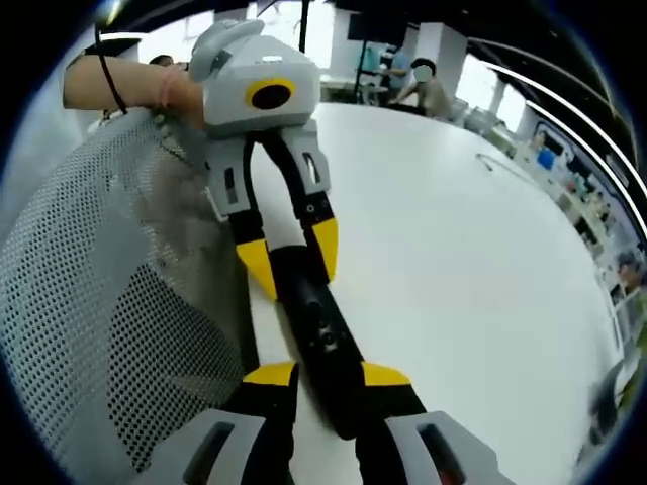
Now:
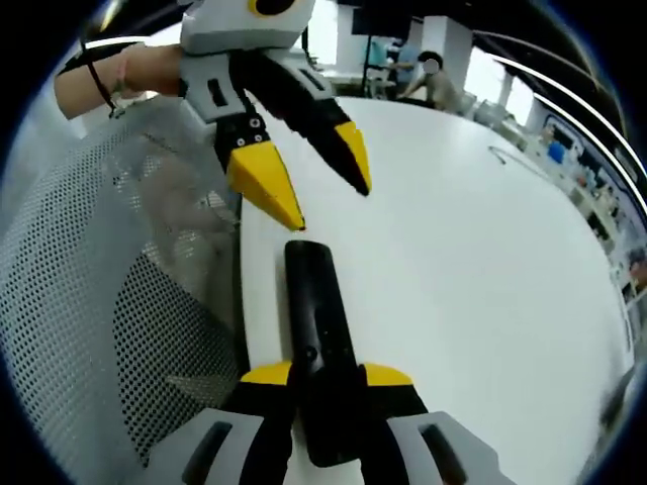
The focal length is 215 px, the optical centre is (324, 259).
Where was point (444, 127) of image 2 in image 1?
[433, 135]
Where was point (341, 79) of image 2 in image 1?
[334, 84]
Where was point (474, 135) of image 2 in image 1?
[463, 143]
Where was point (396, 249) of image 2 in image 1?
[383, 249]
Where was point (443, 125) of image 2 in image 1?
[432, 133]
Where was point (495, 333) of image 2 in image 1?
[478, 328]
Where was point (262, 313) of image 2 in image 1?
[260, 306]
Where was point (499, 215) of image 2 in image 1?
[483, 219]
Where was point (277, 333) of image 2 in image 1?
[274, 325]
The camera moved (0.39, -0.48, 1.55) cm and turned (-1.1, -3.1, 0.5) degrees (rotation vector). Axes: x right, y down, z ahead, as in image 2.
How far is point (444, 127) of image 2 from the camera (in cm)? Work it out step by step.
In image 1: (433, 135)
Lens distortion: too large to triangulate
Estimated depth ≈ 49.4 cm
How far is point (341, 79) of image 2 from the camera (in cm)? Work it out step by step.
In image 1: (334, 84)
Lens distortion: too large to triangulate
Estimated depth ≈ 145.8 cm
